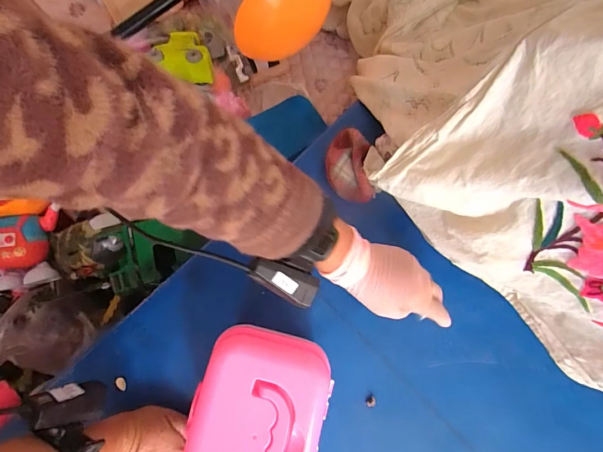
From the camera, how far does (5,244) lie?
56.3cm

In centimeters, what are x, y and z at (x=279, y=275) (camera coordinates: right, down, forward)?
(-2.1, 4.8, 34.0)

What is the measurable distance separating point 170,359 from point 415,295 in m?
0.313

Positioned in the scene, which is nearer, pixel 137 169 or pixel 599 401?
pixel 137 169

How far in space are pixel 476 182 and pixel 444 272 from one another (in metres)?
0.195

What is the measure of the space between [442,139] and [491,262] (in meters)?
0.137

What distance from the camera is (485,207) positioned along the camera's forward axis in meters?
0.338

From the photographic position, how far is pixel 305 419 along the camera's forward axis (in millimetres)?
336

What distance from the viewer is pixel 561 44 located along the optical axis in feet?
0.751

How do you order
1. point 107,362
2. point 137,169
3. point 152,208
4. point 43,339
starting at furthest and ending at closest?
point 43,339
point 107,362
point 152,208
point 137,169

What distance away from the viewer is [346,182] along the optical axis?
0.457m

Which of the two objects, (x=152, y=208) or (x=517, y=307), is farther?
(x=517, y=307)

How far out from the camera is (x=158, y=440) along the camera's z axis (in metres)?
0.399

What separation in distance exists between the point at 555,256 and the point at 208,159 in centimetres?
30.8

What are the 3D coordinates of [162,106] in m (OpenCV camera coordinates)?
(-0.084, -0.072, 0.211)

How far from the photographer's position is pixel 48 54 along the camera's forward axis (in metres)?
0.170

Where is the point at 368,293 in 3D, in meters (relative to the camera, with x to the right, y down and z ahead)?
(0.071, 0.072, 0.381)

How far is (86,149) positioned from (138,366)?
0.353 metres

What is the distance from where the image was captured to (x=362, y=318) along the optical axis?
452mm

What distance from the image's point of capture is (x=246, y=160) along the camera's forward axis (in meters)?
0.264

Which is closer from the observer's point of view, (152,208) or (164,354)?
(152,208)

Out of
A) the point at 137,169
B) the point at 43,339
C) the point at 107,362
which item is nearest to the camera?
the point at 137,169

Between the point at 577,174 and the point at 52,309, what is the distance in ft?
2.683
